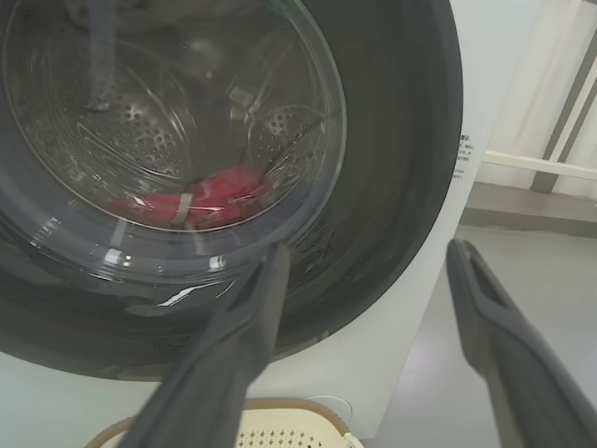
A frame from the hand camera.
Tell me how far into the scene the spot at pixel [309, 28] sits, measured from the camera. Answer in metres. 0.315 m
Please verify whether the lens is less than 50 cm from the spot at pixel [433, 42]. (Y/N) Y
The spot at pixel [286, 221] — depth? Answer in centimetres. 43.3 cm
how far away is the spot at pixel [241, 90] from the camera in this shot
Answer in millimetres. 390 mm
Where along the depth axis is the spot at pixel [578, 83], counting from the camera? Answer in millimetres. 1286 mm
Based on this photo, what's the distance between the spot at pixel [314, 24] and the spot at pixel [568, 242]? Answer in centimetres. 141.9 cm
